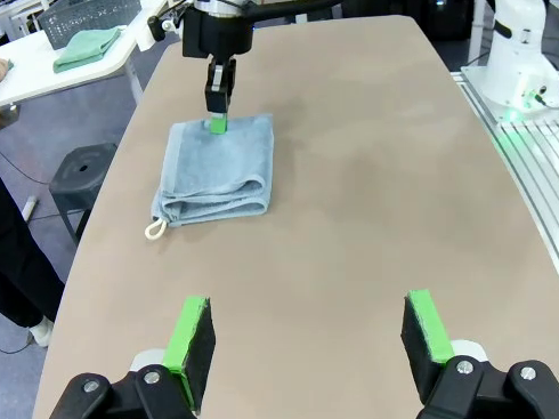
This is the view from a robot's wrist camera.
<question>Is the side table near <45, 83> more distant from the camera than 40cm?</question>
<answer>Yes.</answer>
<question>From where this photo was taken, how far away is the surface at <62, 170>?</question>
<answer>146.7cm.</answer>
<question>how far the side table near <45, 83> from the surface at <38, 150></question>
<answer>173.0cm.</answer>
